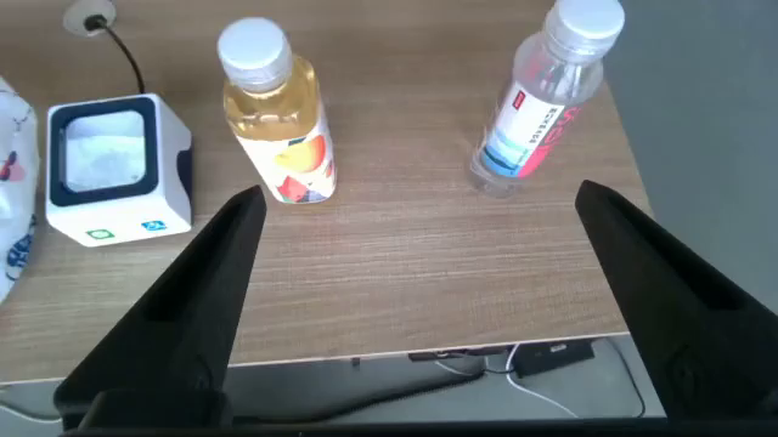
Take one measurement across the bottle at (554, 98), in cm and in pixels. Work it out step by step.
Real size ≈ 4.7 cm
Opposite edges: (511, 80), (579, 109)
Size in the image = sqrt((579 - 511)^2 + (109 - 80)^2) = 74 px
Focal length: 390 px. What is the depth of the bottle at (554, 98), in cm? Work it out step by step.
Distance = focal length * real size / size in the image = 390 * 4.7 / 74 = 24.8 cm
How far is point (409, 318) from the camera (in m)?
0.332
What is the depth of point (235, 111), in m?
0.238
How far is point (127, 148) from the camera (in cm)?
32.4
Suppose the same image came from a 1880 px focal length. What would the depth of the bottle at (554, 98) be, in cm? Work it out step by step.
Distance = focal length * real size / size in the image = 1880 * 4.7 / 74 = 119.4 cm
